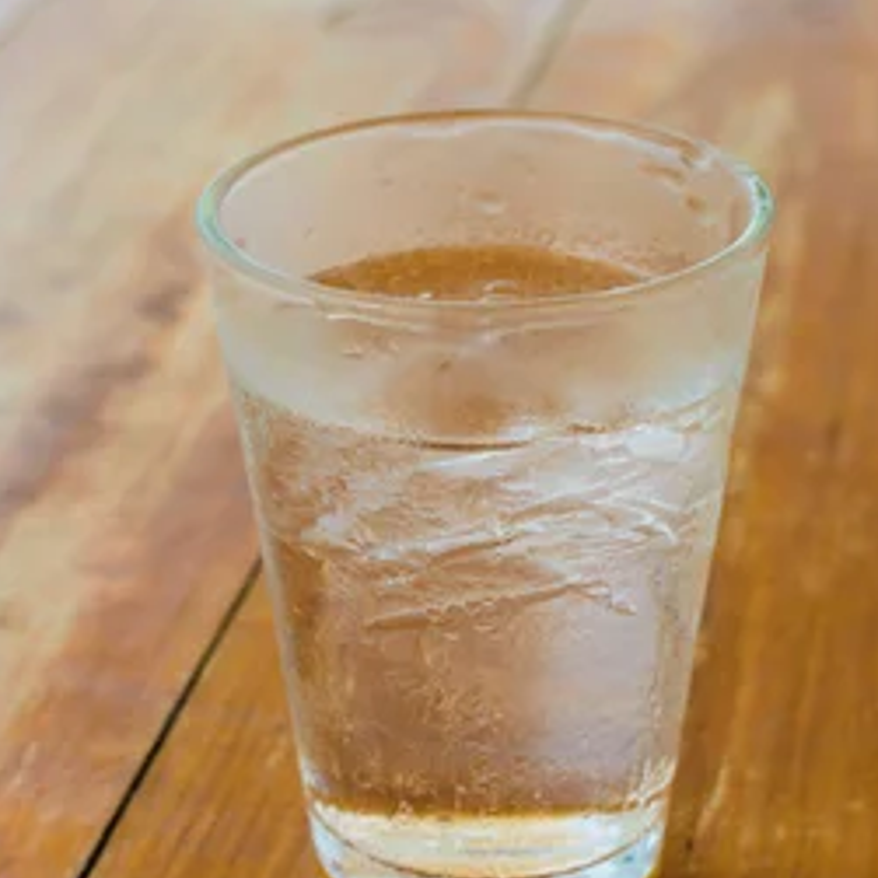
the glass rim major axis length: 8.0 cm.
